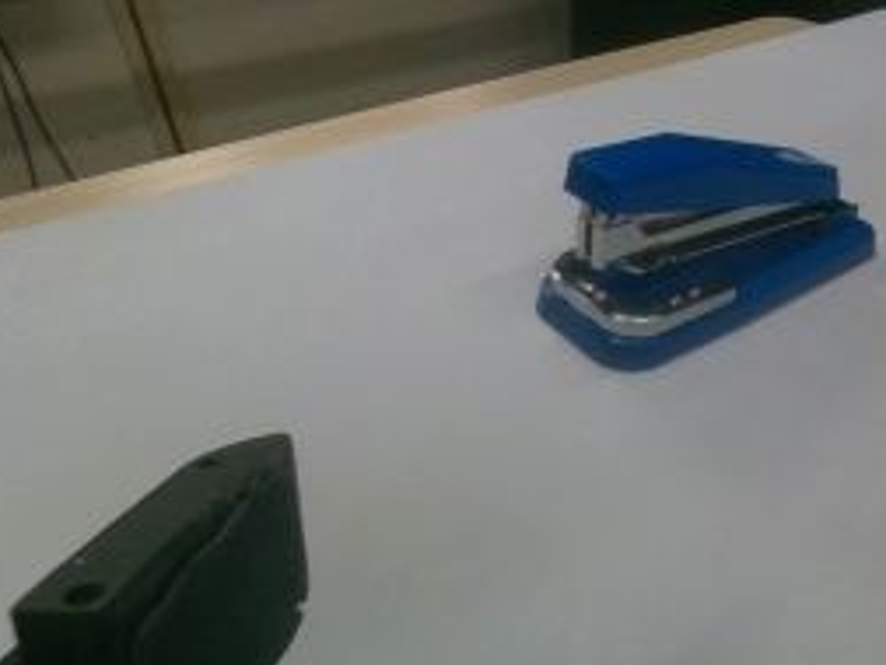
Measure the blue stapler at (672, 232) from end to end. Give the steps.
True size: about 10.9 cm
Endpoints: (541, 298), (813, 162)
Size in pixels = sqrt((813 - 541)^2 + (298 - 162)^2) = 304 px
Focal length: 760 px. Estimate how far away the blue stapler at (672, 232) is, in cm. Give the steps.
Depth = focal length * true size / size in pixels = 760 * 10.9 / 304 = 27.2 cm
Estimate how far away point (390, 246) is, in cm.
31.0
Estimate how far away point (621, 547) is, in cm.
19.2
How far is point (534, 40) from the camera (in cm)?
171.5
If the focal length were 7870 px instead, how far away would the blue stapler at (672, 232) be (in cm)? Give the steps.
Depth = focal length * true size / size in pixels = 7870 * 10.9 / 304 = 282.2 cm
